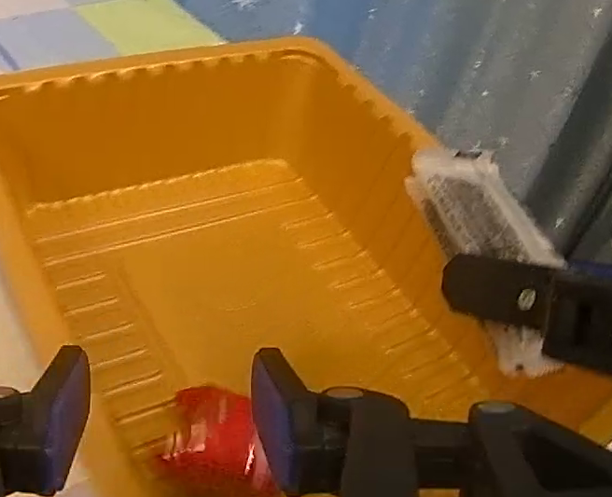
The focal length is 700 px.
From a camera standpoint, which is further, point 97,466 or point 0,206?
point 0,206

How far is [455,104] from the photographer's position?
43.49 inches

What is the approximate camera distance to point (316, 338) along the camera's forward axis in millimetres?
321

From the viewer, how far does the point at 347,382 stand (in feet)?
1.00

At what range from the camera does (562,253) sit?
4.600 ft

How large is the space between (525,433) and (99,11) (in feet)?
1.60

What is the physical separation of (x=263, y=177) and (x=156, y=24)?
18.7 cm

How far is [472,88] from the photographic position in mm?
1081

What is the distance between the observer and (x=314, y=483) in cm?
9.9

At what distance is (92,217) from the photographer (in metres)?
0.34

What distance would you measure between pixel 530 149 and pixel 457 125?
0.429ft

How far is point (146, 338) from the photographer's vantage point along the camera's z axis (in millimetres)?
293

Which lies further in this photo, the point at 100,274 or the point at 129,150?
the point at 129,150

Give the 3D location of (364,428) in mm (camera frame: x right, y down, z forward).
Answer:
(9, 25, 95)

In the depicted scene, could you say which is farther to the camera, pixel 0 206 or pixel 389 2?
pixel 389 2

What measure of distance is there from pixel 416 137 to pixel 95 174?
0.533ft

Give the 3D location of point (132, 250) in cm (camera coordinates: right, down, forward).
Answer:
(-8.3, 0.1, 32.8)
